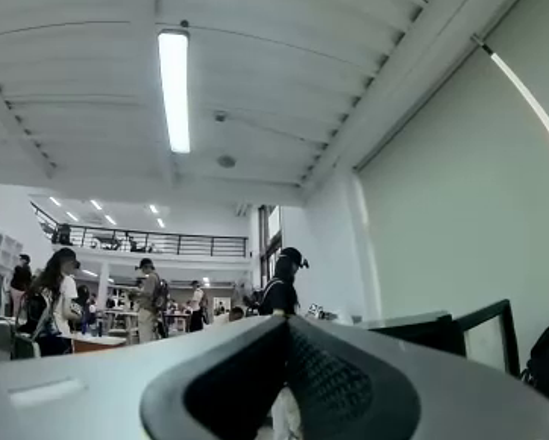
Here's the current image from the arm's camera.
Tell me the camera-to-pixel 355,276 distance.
7.0ft.
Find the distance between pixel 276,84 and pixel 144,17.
3.8ft.
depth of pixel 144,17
3.6ft.
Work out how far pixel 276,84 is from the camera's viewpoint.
5.9ft.
